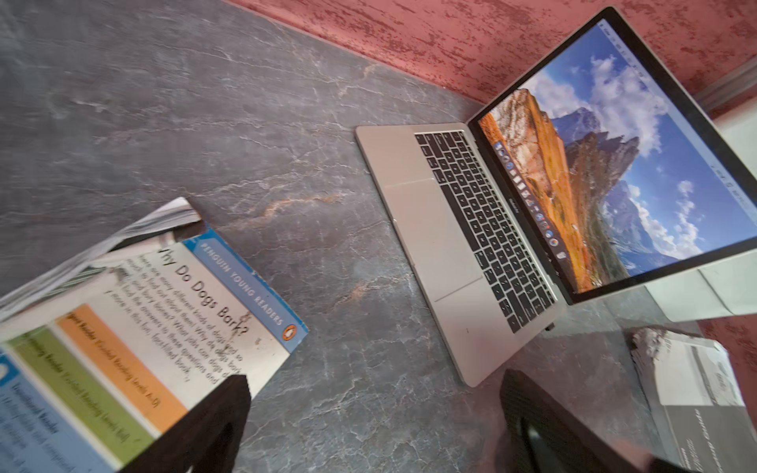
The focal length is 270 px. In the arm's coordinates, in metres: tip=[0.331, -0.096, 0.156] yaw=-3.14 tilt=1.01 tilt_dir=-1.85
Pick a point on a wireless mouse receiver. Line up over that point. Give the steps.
Wireless mouse receiver: pixel (547, 321)
Going straight down, the gripper lands at: (302, 385)
Offset right in the image ≈ 0.298 m
Offset up in the image ≈ 0.067 m
Image right, in the arm's axes = (cos(yaw), sin(yaw)) = (cos(-3.14), sin(-3.14)) = (-1.000, -0.002)
Image up, in the arm's axes = (-sin(yaw), cos(yaw)) = (0.002, -1.000)
Move = offset right · image right + offset up · image up = 0.298 · (-1.000, -0.002) + 0.067 · (0.002, -1.000) = (-0.298, -0.068) m
Goal = tip + move = (0.331, -0.096) + (-0.298, -0.068) = (0.033, -0.164) m
Distance to move = √((-0.298)² + (-0.068)²) = 0.306 m
Already lined up (within 0.02 m)? 0.306 ≥ 0.02, so no
